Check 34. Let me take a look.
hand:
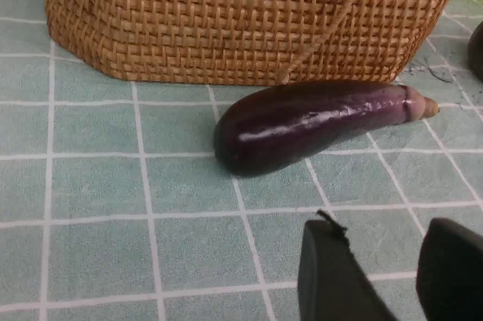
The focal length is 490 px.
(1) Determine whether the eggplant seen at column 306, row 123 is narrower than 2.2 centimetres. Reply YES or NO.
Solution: NO
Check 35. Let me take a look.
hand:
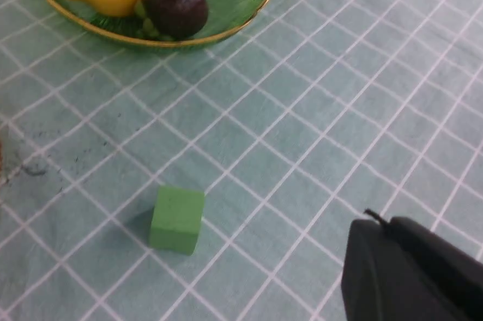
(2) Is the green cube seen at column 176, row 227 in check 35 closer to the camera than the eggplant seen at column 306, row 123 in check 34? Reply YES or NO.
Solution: NO
